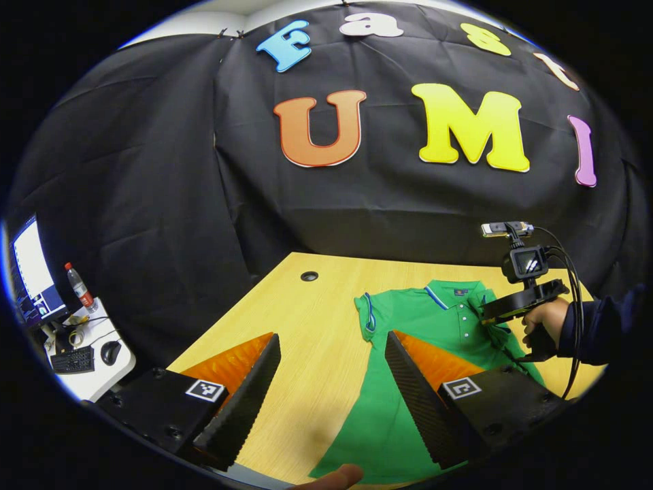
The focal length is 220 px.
1. Distance, the spot at pixel (276,386) to the spot at pixel (213,281)?
(A) 59 centimetres
(B) 30 centimetres
(C) 15 centimetres
(D) 7 centimetres
A
2. Let me check the distance from the spot at pixel (509,220) to the spot at pixel (289,397).
(A) 104 centimetres
(B) 149 centimetres
(C) 73 centimetres
C
3. Which is the closer of the two, the spot at pixel (213,281) or the spot at pixel (509,220)?
(A) the spot at pixel (509,220)
(B) the spot at pixel (213,281)
A
4. What depth would a depth sensor at the camera report for the spot at pixel (386,221)?
(A) 33 centimetres
(B) 62 centimetres
(C) 116 centimetres
B
5. distance from camera to the spot at pixel (276,386)?
(A) 52 centimetres
(B) 29 centimetres
B
